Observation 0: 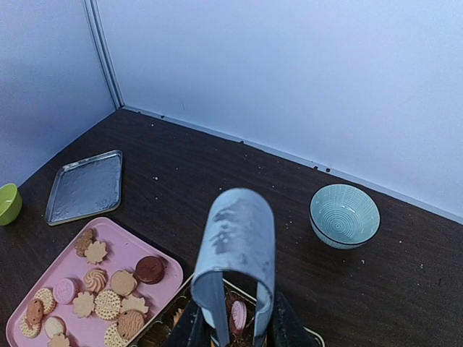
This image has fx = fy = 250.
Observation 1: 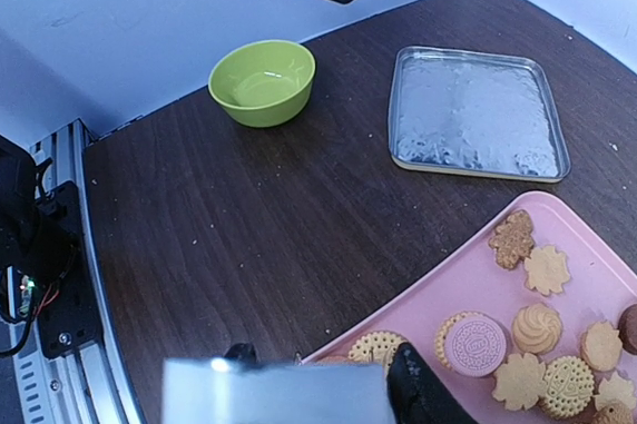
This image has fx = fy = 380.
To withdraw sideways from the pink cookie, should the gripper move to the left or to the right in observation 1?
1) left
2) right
1
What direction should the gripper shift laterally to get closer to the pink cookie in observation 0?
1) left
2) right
1
